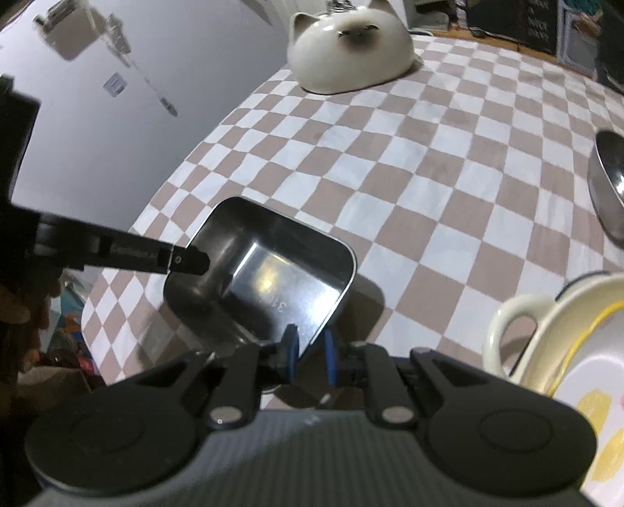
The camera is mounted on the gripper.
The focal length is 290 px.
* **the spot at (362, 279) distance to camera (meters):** 0.210
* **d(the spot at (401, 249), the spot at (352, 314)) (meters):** 0.061
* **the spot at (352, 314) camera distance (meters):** 0.200
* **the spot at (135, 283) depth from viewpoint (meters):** 0.283
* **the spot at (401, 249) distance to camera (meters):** 0.211
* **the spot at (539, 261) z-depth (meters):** 0.171
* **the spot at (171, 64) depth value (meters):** 0.626
